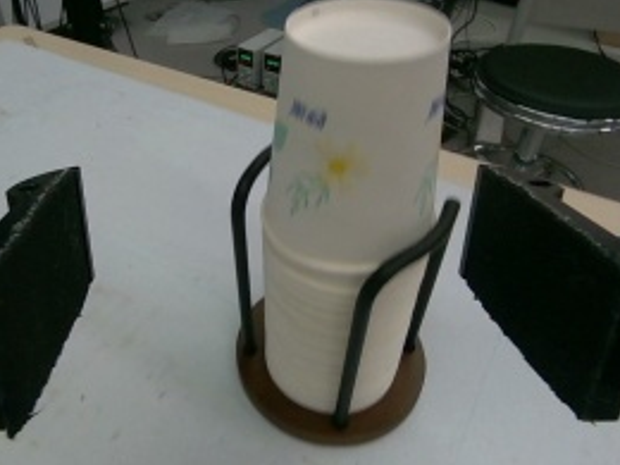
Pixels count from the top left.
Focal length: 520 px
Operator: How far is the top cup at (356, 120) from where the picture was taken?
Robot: 6.5 inches
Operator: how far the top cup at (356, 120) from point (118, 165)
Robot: 13.0 inches
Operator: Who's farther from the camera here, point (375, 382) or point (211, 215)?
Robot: Point (211, 215)
